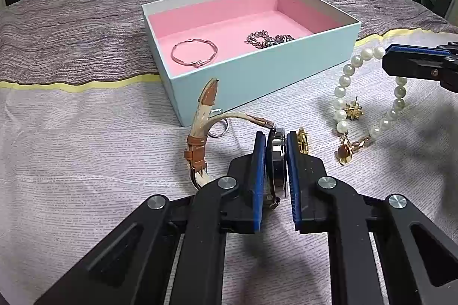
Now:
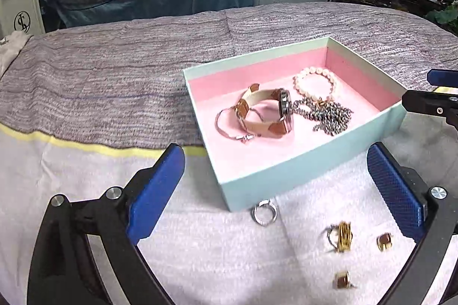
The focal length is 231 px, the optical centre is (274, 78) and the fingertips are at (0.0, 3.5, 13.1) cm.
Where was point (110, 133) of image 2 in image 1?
[71, 72]
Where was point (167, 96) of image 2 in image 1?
[126, 38]
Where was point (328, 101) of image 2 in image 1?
[279, 34]
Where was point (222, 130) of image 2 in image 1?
[176, 58]
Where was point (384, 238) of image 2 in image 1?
[343, 152]
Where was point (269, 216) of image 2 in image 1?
[221, 129]
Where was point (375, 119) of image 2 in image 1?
[321, 34]
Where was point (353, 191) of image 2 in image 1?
[305, 107]
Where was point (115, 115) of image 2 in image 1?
[76, 57]
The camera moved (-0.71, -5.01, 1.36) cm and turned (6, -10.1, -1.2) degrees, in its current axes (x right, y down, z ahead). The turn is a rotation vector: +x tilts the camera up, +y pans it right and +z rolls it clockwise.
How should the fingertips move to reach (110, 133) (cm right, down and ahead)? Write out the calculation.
Match in image 1: (71, 72)
Lens distortion: too large to triangulate
Depth ≈ 19.9 cm
Right of the camera ≈ -17.7 cm
Down from the camera ≈ 6.0 cm
From the fingertips = (right, down, depth) − fingertips = (-17.7, 6.0, 19.9) − (0.0, 3.5, 13.1) = (-17.7, 2.5, 6.8) cm
Between the fingers? no
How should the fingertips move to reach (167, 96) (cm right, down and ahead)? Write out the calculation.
Match in image 1: (126, 38)
Lens distortion: too large to triangulate
Depth ≈ 26.6 cm
Right of the camera ≈ -13.4 cm
Down from the camera ≈ 2.3 cm
From the fingertips = (right, down, depth) − fingertips = (-13.4, 2.3, 26.6) − (0.0, 3.5, 13.1) = (-13.4, -1.2, 13.5) cm
Between the fingers? no
